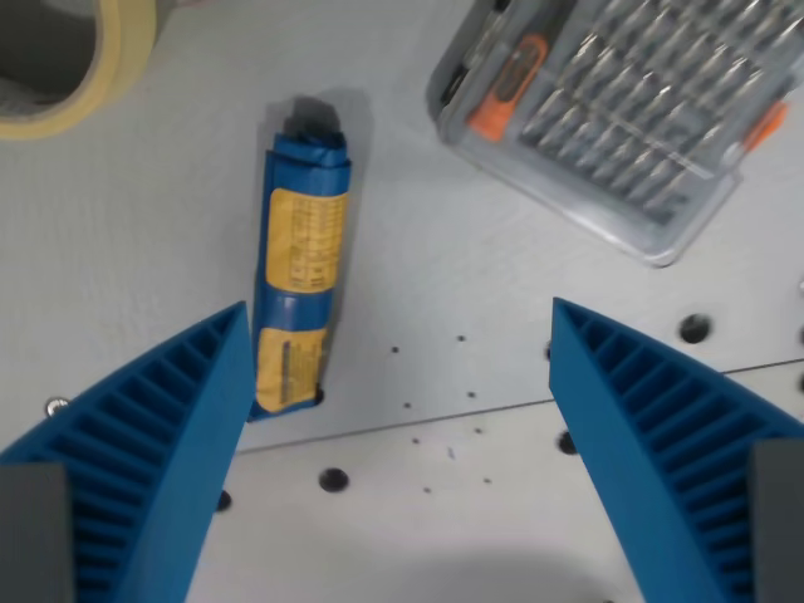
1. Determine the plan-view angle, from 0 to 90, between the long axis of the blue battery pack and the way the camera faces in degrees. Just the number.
11
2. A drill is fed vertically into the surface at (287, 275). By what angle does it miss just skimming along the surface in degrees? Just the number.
75
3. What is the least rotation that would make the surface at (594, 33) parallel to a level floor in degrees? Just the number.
4
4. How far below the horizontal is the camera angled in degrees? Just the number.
64
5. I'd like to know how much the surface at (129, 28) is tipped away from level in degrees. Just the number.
89
